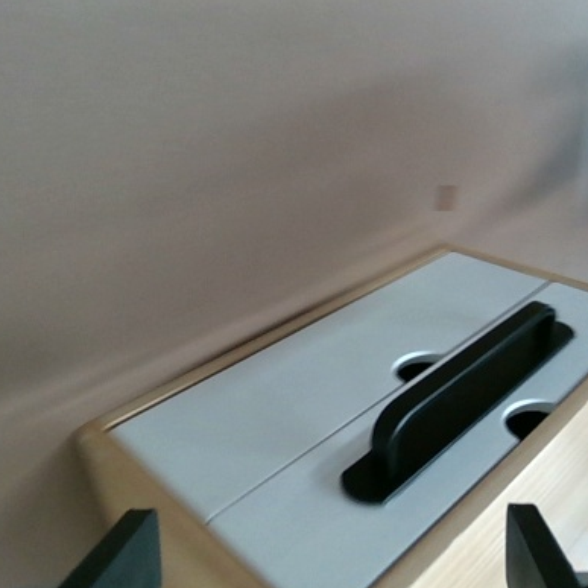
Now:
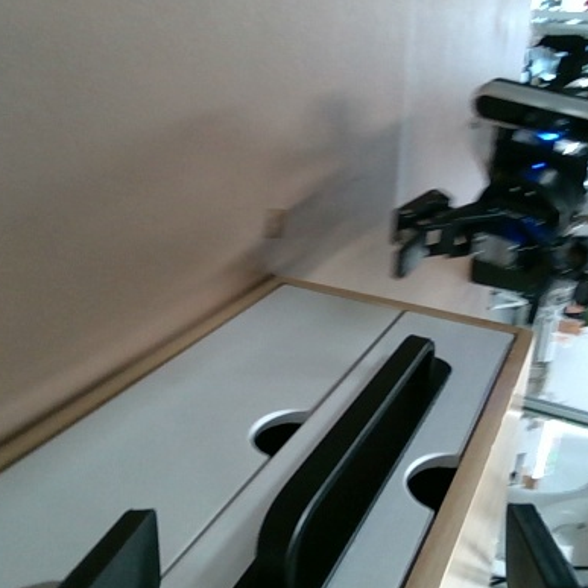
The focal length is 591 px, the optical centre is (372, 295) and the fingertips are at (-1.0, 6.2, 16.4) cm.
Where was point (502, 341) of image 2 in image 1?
out of view
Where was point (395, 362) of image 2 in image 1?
[512, 321]
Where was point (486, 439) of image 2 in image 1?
[585, 395]
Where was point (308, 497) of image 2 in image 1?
[409, 408]
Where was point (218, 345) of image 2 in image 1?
[385, 297]
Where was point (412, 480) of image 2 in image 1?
[512, 418]
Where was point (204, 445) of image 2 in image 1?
[359, 369]
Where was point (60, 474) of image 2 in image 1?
[263, 375]
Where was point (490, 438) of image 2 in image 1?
out of view
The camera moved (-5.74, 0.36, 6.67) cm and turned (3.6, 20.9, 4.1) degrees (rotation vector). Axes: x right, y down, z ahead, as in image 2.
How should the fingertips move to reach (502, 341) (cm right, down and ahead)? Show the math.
Match in image 1: out of view, so can't triangulate
Depth by eye ~ 38.8 cm
Right of the camera = (x - centre x) * depth / focal length = (502 - 372) * 38.8 / 591 = 8.5 cm
Down from the camera = (y - centre y) * depth / focal length = (341 - 295) * 38.8 / 591 = 3.0 cm
From the fingertips = (right, down, depth) - fingertips = (8.5, 3.0, 38.8) - (-1.0, 6.2, 16.4) = (9.5, -3.2, 22.4) cm
Between the fingers? no
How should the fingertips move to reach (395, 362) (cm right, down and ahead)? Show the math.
Match in image 1: (512, 321)
Lens distortion: small
Without the rotation = (512, 321) rotated by (-3.6, -20.9, -4.1) degrees = (296, 356)
Disparity in x = 296 - 395 = -99 px
Pixels from centre = 296 - 372 = -76 px
Depth = (focal length * move right - pixels from centre * move ahead) / disparity = (591 * (-5.74) - (-76) * 6.67) / (-99) = (-3392.34 - (-506.92)) / (-99) = -2885.42 / (-99) = 29.1 cm
Right of the camera = (x - centre x) * depth / focal length = (395 - 372) * 29.1 / 591 = 1.1 cm
Down from the camera = (y - centre y) * depth / focal length = (362 - 295) * 29.1 / 591 = 3.3 cm
From the fingertips = (right, down, depth) - fingertips = (1.1, 3.3, 29.1) - (-1.0, 6.2, 16.4) = (2.1, -2.9, 12.7) cm
Between the fingers? no
